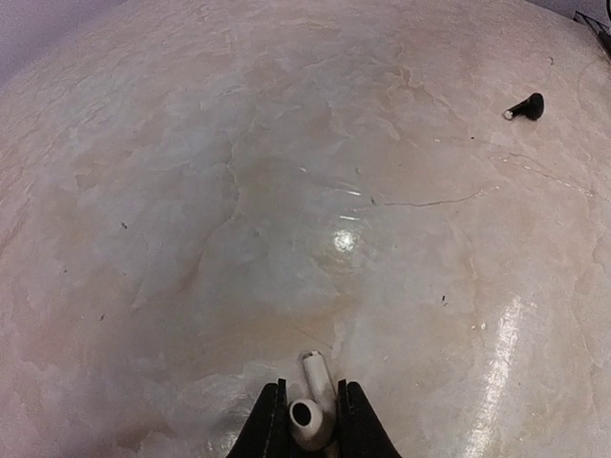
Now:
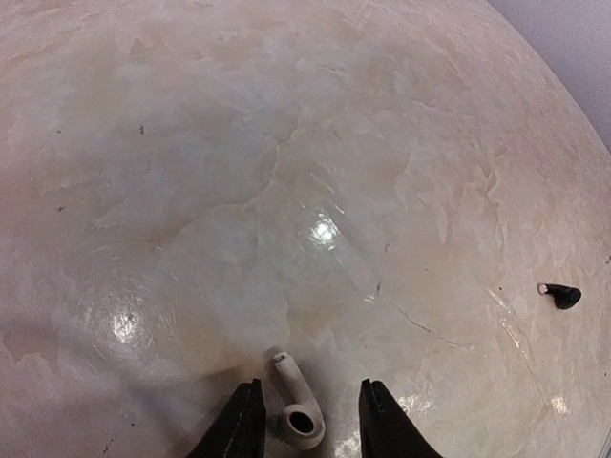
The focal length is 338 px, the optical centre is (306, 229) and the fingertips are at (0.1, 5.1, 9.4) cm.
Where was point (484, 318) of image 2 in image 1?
[477, 165]
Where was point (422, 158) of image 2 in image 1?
[339, 98]
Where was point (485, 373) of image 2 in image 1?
[511, 202]
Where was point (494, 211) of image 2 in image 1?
[423, 92]
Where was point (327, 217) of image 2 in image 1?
[297, 182]
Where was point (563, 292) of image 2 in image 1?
[527, 105]
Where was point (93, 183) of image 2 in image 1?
[114, 283]
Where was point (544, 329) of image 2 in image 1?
[536, 141]
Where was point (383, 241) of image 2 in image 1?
[351, 169]
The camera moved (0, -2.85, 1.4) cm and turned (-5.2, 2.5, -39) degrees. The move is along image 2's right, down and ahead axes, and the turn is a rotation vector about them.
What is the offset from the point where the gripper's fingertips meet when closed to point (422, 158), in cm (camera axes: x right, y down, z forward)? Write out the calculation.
In image 1: (339, 98)
Lens distortion: small
With the camera's turn undone = (339, 98) rotated by (5.2, -2.5, 39) degrees = (413, 112)
Parallax in y = 112 - 158 = -46 px
Pixels from centre = 112 - 229 = -117 px
Depth = (focal length * move down - pixels from centre * move ahead) / parallax = (338 * (-2.85) - (-117) * 1.4) / (-46) = (-963.3 - (-163.8)) / (-46) = -799.5 / (-46) = 17.4 cm
Right of the camera ~ 6.3 cm
Down from the camera ~ -3.8 cm
Offset = (right, down, depth) - fingertips = (6.3, -3.8, 17.4) - (0.1, 5.1, 9.4) = (6.2, -8.9, 8.0) cm
Between the fingers? no
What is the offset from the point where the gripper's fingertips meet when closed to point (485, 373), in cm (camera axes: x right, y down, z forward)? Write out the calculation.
In image 1: (511, 202)
Lens distortion: too large to triangulate
Depth by eye ~ 12.9 cm
Right of the camera ~ 8.1 cm
Down from the camera ~ 6.5 cm
Offset = (right, down, depth) - fingertips = (8.1, 6.5, 12.9) - (0.1, 5.1, 9.4) = (8.0, 1.4, 3.5) cm
Between the fingers? no
